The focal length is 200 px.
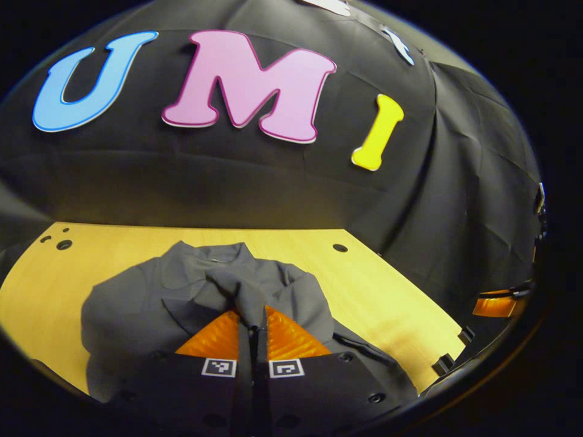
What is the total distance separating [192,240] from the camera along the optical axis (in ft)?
1.50

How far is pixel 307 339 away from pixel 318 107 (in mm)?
500

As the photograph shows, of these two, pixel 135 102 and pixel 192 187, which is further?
pixel 192 187

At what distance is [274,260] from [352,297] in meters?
0.21

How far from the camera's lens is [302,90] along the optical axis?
360 millimetres

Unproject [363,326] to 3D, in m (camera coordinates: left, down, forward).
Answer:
(-0.161, 0.245, 0.324)

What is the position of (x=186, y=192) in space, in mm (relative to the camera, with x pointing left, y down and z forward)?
(257, -75, 425)

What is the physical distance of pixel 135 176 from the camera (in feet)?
1.10

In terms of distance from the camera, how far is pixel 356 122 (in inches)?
18.39

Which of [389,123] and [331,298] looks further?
[389,123]

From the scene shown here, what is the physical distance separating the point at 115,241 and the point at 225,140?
0.40 metres

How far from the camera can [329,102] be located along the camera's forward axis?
406 mm

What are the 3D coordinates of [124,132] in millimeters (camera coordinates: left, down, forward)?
(339, -218, 259)

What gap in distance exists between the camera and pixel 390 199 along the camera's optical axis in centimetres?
70.0

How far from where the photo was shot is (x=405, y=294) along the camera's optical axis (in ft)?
1.55

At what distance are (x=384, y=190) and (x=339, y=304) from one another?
0.52 meters

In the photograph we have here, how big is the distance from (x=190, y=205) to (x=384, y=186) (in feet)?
2.16

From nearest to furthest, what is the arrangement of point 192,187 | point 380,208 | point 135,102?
point 135,102
point 192,187
point 380,208

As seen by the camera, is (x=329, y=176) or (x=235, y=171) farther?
(x=329, y=176)

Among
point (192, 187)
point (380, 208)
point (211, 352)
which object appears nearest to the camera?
point (211, 352)

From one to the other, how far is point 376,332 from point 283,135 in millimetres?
531

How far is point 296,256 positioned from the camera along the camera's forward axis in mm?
511

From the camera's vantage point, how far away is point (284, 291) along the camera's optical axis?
346mm
